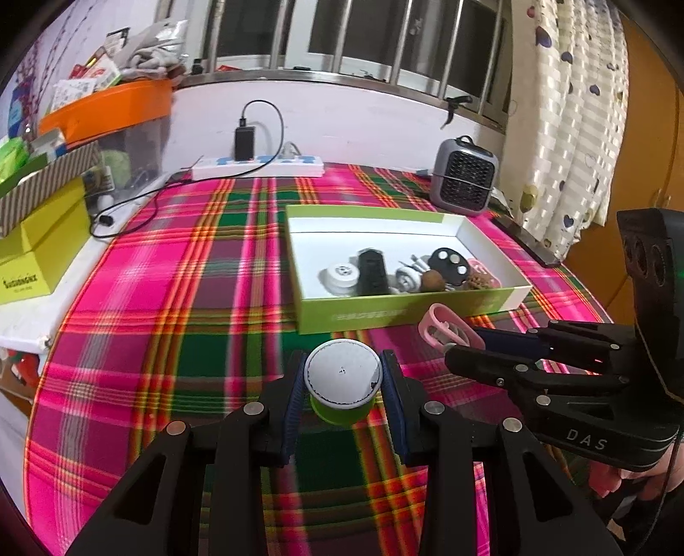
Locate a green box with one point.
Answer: [406, 314]
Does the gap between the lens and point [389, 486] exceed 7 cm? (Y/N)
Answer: Y
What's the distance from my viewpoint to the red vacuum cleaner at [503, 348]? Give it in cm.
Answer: Not in frame
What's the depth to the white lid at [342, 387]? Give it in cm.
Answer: 10.4 cm
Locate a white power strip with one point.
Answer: [257, 165]
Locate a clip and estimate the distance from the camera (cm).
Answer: [440, 325], 15.2 cm
